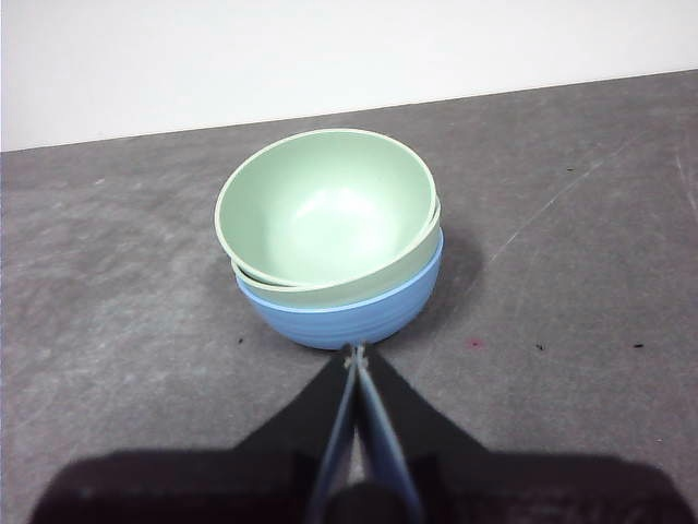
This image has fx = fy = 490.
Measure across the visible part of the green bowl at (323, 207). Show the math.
Real size ≈ 13.2 cm
Edge pixels: (216, 207), (434, 207)
Size in the image = 434 − 216 = 218 px
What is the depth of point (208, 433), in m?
0.280
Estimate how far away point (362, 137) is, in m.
0.327
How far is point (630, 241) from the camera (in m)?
0.362
